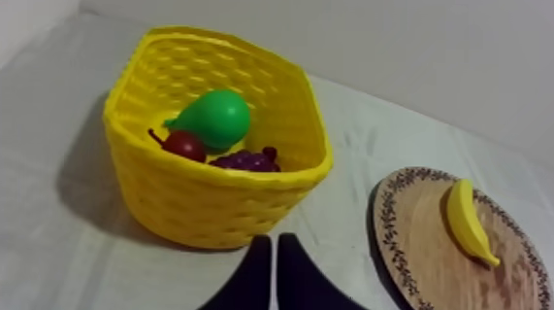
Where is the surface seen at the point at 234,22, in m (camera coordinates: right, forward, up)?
(-0.071, 0.606, 0.223)

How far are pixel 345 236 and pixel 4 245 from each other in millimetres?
319

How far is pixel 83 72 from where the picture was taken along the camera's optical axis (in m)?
0.442

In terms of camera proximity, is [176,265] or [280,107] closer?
[176,265]

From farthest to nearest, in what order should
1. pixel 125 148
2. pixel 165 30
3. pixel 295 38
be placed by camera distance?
pixel 295 38
pixel 165 30
pixel 125 148

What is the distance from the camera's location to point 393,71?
646 millimetres

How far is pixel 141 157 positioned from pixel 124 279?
0.098 m

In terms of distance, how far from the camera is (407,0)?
1.866ft

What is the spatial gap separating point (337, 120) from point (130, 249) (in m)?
0.376

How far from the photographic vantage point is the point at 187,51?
0.389 meters

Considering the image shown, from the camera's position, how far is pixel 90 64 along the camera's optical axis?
0.460m

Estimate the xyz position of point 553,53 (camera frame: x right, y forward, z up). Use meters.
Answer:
(0.567, 0.594, 0.205)

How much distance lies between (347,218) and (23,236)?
0.318 metres

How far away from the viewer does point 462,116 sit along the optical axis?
2.268 feet

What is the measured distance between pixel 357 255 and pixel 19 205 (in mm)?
319

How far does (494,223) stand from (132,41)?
61.1 cm

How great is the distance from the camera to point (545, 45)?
0.587 metres

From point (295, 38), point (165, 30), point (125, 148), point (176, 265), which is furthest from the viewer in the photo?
point (295, 38)

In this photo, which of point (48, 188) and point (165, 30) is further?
point (165, 30)

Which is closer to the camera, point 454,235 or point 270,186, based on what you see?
point 270,186

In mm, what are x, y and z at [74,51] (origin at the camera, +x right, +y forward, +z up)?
(-292, 472, 149)

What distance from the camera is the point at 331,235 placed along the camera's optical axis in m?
0.373

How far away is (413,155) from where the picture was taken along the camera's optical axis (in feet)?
1.810
